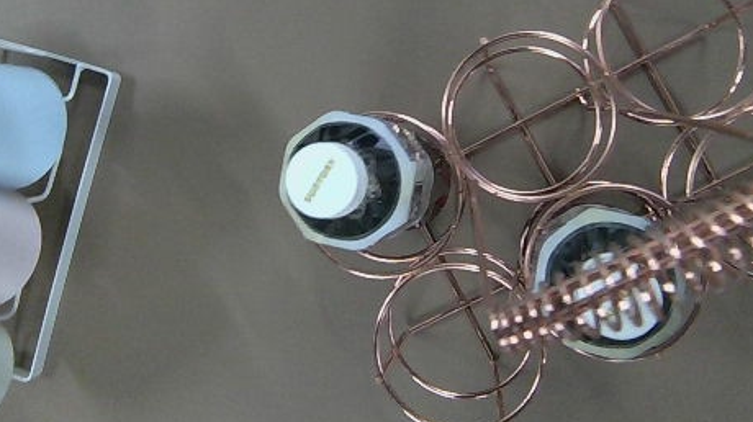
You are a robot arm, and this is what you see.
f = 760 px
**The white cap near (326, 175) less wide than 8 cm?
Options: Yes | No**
Yes

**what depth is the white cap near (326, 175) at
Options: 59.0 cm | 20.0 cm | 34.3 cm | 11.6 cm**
34.3 cm

